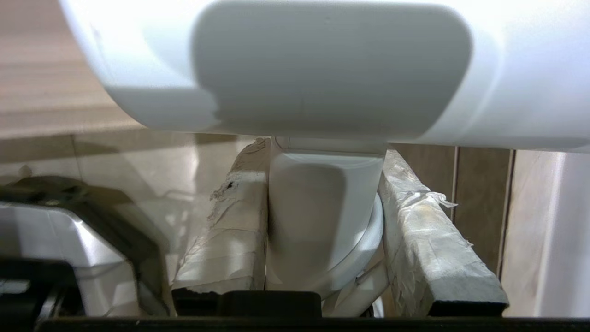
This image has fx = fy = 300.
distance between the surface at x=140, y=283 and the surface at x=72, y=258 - 12.7 centimeters
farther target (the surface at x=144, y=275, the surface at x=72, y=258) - The surface at x=144, y=275
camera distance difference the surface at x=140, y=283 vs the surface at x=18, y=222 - 10.9 centimeters
